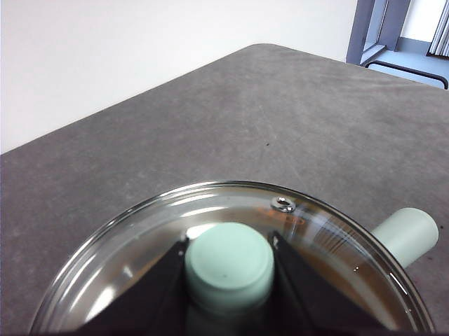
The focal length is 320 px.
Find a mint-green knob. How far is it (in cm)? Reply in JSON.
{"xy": [229, 264], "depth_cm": 10.1}
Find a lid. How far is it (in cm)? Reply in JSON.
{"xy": [340, 250], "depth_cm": 15.9}
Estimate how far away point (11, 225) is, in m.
0.371
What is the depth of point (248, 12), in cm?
77.8
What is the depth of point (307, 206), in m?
0.174
